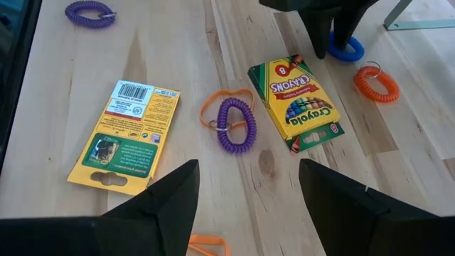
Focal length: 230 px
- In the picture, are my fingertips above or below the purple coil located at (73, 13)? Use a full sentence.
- In the picture, the fingertips are below the purple coil located at (73, 13).
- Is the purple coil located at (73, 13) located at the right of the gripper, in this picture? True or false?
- False
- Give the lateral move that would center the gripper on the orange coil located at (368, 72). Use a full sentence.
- The off-center distance of the orange coil located at (368, 72) from the gripper centerline is 163 mm to the right.
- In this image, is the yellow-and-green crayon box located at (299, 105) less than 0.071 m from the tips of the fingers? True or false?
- False
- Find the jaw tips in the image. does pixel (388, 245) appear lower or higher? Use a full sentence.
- Pixel (388, 245) is lower in the image.
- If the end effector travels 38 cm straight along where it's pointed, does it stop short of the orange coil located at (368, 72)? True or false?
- False
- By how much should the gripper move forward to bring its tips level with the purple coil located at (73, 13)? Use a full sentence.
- Ignoring sideways offset, the purple coil located at (73, 13) is ahead of the fingertips along the gripper's pointing direction by 227 mm.
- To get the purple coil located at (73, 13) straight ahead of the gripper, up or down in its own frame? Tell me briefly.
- It's up in the gripper's frame.
